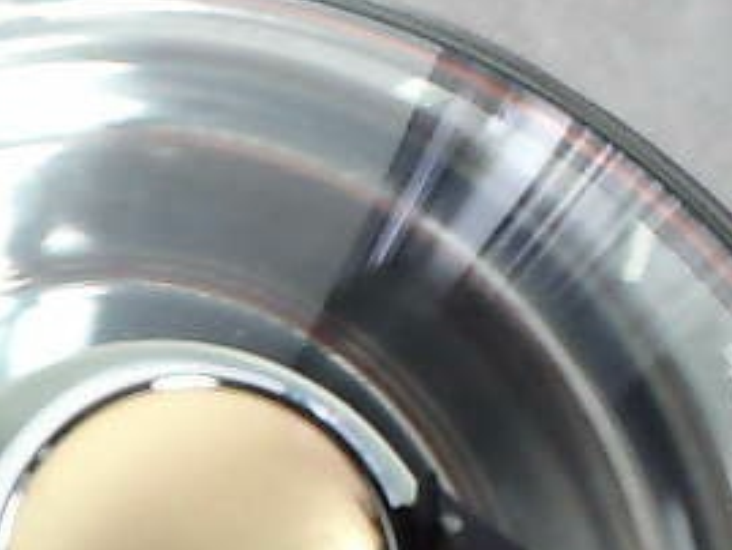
In the real scene, point x=510, y=407 and point x=687, y=412 are separated by 28 mm, point to point.
In the real scene, point x=689, y=197 and point x=44, y=477 are separated by 131 mm, point to point.
In the real scene, point x=488, y=251 and point x=44, y=112 are separated by 79 mm, point to point.
Of point x=44, y=477 and point x=526, y=502, the one farther from the camera is point x=526, y=502.
The image puts point x=510, y=407 at a depth of 220 mm.
